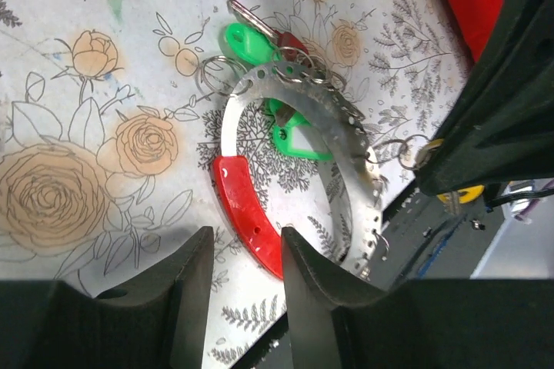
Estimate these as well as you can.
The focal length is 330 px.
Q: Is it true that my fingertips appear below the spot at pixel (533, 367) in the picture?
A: No.
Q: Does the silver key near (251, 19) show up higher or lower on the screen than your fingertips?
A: In the picture, the silver key near (251, 19) appears higher than the fingertips.
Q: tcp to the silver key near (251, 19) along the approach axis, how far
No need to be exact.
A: Something like 0.09 metres.
